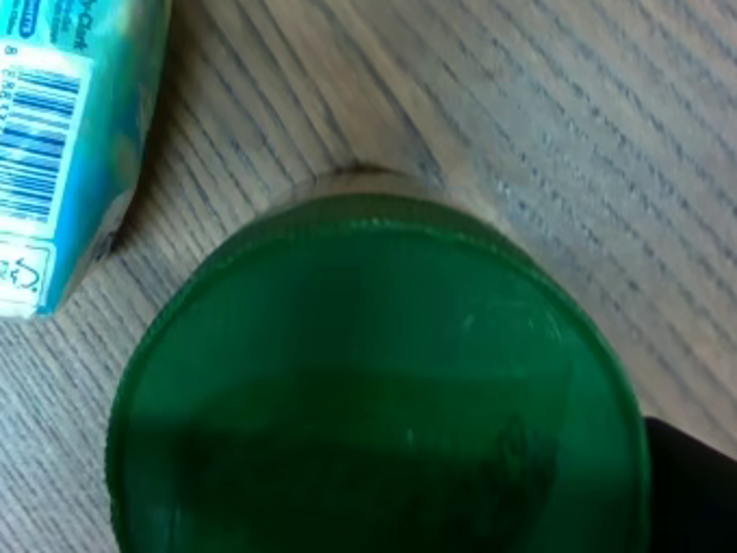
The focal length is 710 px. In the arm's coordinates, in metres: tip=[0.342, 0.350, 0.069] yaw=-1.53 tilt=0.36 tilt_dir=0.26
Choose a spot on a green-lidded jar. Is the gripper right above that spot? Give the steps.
Green-lidded jar: pixel (376, 430)
Going straight down, the gripper lands at: (278, 450)
Error right in the picture ≈ 0.012 m
Error up in the picture ≈ 0.010 m
Picture right, in the arm's axes = (cos(yaw), sin(yaw)) = (cos(-1.53), sin(-1.53)) = (0.041, -0.999)
Picture up, in the arm's axes = (-sin(yaw), cos(yaw)) = (0.999, 0.041)
Move = error right × picture right + error up × picture up = 0.012 × (0.041, -0.999) + 0.010 × (0.999, 0.041) = (0.010, -0.012) m
Target = tip + move = (0.342, 0.350) + (0.010, -0.012) = (0.352, 0.338) m
Length of the move = √(0.010² + (-0.012)²) = 0.016 m
Lined up (within 0.02 m)? 0.016 < 0.02, so yes
